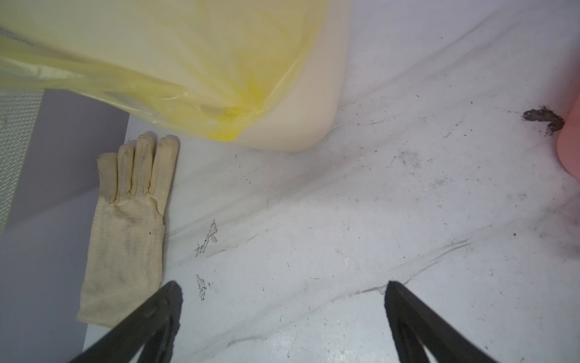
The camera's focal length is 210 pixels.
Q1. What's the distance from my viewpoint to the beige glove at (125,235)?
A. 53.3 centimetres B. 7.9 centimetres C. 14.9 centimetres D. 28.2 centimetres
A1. D

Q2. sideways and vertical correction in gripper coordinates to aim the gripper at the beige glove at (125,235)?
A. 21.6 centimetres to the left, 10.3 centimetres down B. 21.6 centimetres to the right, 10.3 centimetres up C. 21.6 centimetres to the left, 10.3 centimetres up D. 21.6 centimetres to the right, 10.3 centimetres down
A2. A

